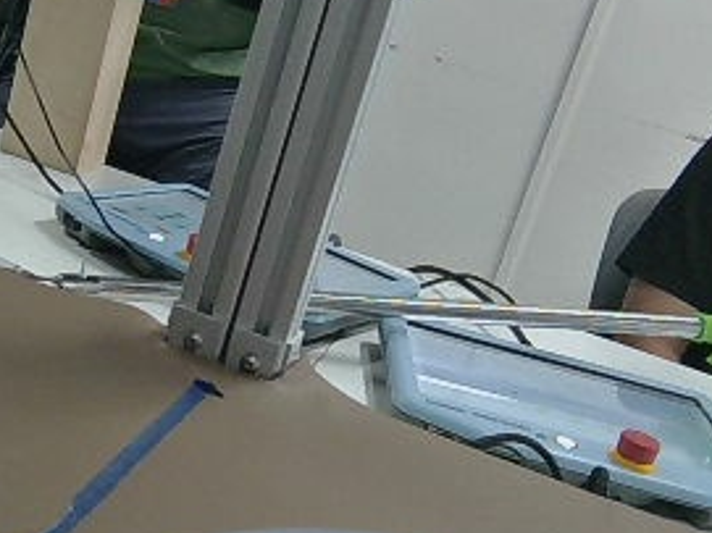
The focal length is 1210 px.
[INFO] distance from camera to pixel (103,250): 1063 millimetres.
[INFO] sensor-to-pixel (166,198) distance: 1202 millimetres.
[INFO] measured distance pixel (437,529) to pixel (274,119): 209 millimetres.
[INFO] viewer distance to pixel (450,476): 599 millimetres.
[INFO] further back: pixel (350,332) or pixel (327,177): Pixel (350,332).
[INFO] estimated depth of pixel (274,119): 595 millimetres.
